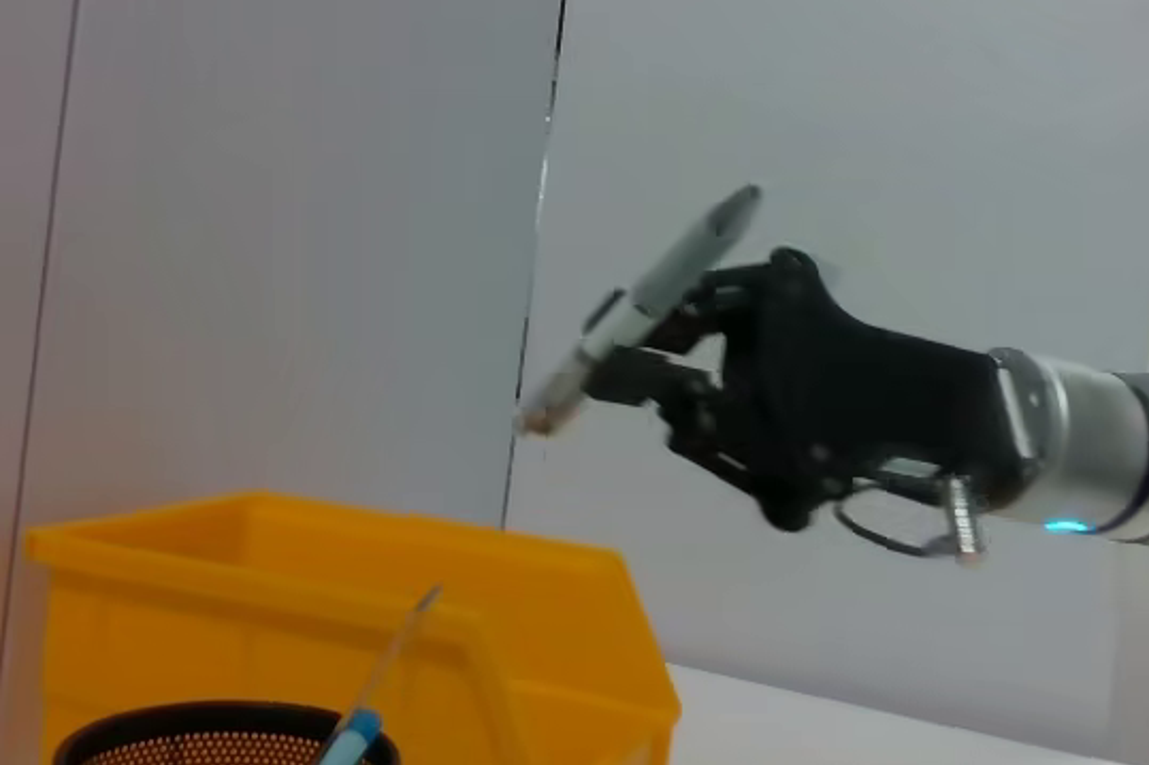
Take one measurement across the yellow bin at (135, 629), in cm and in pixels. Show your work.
Actual size ≈ 24.6 cm
Edges: (47, 612), (676, 705)
Apparent size = sqrt((676 - 47)^2 + (705 - 612)^2) = 636 px
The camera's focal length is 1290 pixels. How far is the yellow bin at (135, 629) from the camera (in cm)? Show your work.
Distance from the camera = focal length * actual size / apparent size = 1290 * 24.6 / 636 = 49.9 cm
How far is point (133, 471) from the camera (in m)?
0.580
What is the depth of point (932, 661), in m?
0.818
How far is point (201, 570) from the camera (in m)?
0.459
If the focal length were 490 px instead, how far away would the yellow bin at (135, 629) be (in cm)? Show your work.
Distance from the camera = focal length * actual size / apparent size = 490 * 24.6 / 636 = 19.0 cm
